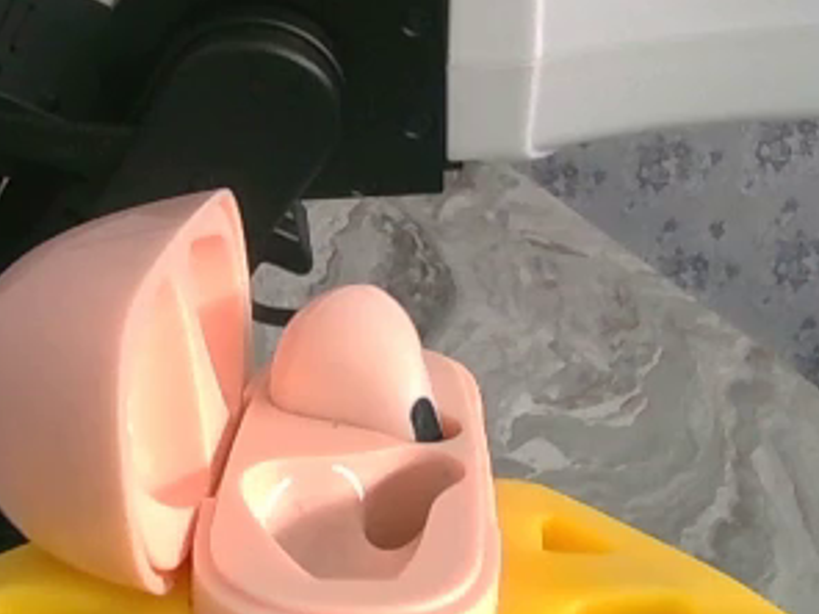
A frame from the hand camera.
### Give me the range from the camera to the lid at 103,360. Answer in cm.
Approx. 6.7 cm.

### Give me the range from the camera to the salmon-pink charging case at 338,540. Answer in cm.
Approx. 7.7 cm.

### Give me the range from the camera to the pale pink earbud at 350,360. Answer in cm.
Approx. 8.8 cm.

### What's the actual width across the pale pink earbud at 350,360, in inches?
Approx. 0.5 in.

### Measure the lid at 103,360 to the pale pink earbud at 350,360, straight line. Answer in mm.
Approx. 26 mm.

